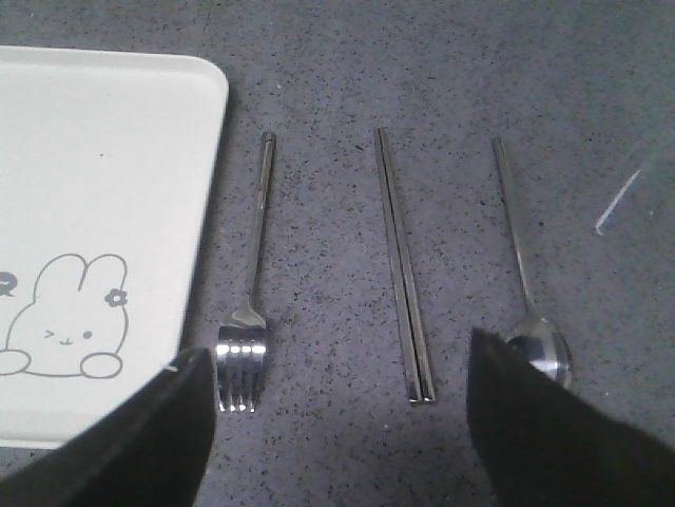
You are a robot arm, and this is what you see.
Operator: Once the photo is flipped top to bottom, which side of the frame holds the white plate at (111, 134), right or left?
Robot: Left.
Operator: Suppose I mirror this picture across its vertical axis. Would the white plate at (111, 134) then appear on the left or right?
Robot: Right.
